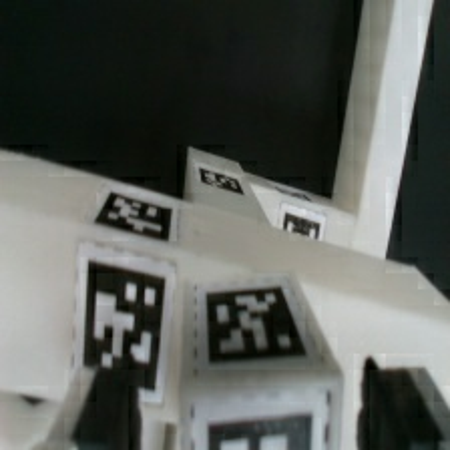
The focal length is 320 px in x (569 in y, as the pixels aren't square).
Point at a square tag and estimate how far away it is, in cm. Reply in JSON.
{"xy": [123, 302], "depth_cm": 9.2}
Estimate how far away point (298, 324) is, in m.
0.076
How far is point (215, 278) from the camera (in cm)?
9.4
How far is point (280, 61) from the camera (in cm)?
18.3
